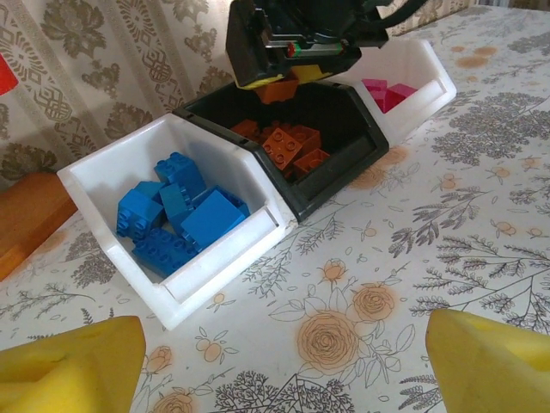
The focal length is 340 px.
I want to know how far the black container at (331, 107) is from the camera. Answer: ~12.8 inches.
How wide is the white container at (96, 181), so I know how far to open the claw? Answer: ~4.7 inches.
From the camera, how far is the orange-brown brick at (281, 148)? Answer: ~12.8 inches.
